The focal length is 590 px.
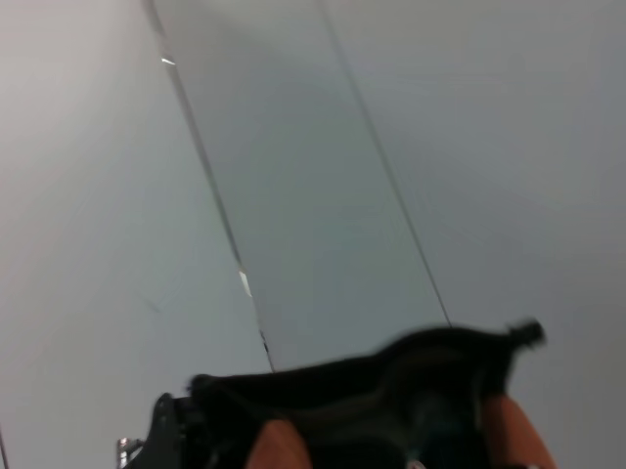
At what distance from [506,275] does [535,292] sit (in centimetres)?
3.5

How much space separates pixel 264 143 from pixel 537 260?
1.526 feet

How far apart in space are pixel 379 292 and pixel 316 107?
0.853 ft

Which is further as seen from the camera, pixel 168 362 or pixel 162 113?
pixel 162 113

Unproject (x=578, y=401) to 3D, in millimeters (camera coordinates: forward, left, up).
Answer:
(563, -244, -156)

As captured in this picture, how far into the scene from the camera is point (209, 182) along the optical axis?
1.03m

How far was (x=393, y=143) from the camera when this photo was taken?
0.70 m

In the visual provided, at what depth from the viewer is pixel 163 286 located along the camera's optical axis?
3.049ft

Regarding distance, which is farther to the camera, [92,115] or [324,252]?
[92,115]

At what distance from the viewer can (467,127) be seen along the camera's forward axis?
2.016ft

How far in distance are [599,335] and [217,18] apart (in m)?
0.72

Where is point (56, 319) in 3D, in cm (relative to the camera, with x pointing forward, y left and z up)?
(84.0, 37.0, -11.7)

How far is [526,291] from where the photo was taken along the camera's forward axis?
1.933 ft

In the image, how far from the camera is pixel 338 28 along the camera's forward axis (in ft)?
2.42

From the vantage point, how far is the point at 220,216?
1019 mm

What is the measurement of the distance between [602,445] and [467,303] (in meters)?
0.18

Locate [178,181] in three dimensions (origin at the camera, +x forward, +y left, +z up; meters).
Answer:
(1.004, 0.239, 0.093)

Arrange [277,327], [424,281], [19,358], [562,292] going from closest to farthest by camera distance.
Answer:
1. [562,292]
2. [424,281]
3. [19,358]
4. [277,327]

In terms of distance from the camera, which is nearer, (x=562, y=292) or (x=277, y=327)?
(x=562, y=292)

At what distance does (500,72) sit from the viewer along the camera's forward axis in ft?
1.89

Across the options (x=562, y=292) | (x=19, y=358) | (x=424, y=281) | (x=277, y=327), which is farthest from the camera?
(x=277, y=327)

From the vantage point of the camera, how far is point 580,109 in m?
0.52

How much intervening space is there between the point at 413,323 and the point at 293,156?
29.7 cm
